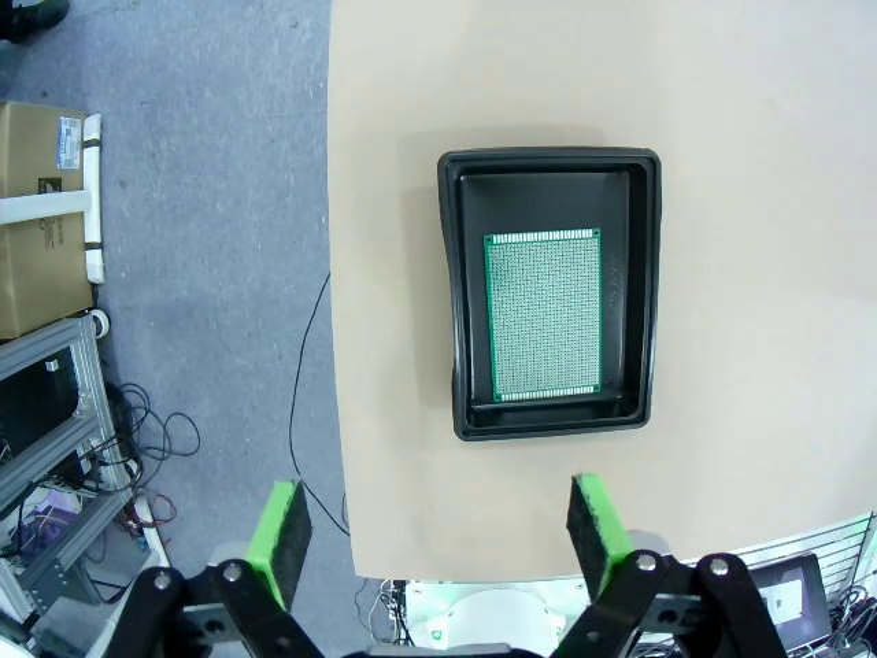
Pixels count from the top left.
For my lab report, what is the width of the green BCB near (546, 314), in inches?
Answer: Maybe 3.1 inches.
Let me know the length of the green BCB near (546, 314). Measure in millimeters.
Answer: Around 118 millimeters, longest side.
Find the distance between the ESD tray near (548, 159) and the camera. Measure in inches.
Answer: Around 10.9 inches.
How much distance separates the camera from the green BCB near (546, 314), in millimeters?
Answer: The green BCB near (546, 314) sits about 333 millimeters away.
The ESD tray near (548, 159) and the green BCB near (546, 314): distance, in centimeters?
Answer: I get 10.7 centimeters.
